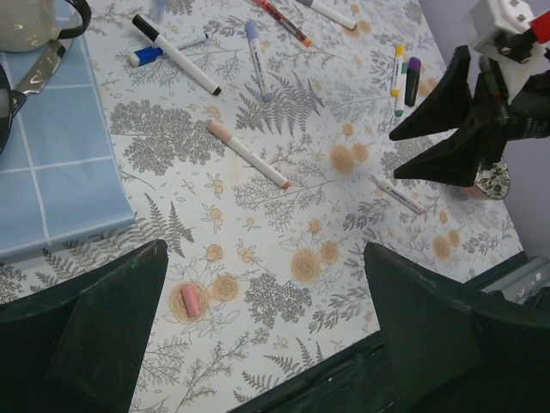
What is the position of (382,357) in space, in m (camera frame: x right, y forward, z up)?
(0.146, 0.427, -0.188)

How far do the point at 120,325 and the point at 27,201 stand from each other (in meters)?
0.261

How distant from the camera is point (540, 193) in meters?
0.641

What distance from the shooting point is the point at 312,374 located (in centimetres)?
37.9

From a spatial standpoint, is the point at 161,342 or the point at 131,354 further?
the point at 161,342

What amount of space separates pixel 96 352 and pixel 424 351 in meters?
0.090

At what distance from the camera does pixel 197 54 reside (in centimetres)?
42.5

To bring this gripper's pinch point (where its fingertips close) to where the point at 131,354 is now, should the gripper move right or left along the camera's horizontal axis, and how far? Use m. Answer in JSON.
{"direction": "left", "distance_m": 0.045}

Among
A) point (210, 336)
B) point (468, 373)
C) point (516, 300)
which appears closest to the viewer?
point (468, 373)

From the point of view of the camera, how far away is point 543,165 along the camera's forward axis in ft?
2.067

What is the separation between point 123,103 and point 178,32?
5.13 inches

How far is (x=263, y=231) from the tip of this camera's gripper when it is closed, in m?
0.250

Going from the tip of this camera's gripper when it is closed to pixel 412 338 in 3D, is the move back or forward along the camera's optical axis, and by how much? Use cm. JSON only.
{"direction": "back", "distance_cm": 4.8}

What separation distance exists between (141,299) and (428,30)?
809 millimetres

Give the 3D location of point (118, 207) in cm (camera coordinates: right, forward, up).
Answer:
(-14.1, 31.4, 0.2)

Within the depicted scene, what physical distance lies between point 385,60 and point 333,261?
15.65 inches

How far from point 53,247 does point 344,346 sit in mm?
330

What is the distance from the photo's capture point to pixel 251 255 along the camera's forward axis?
38.4cm

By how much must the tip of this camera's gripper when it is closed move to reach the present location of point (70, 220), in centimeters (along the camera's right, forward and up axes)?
(-17.4, 14.6, 0.8)

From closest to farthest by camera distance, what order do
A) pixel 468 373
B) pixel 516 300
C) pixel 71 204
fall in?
pixel 468 373 < pixel 71 204 < pixel 516 300

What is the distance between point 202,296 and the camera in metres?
0.347

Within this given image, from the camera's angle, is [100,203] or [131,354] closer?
[131,354]

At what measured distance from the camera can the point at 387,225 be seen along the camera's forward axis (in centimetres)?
49.2

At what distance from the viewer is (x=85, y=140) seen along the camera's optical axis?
33.6 cm

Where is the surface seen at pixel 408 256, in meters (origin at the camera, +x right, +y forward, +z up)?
(0.207, 0.495, -0.070)

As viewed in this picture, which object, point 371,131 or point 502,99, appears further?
point 371,131

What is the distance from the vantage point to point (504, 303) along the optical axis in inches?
3.22
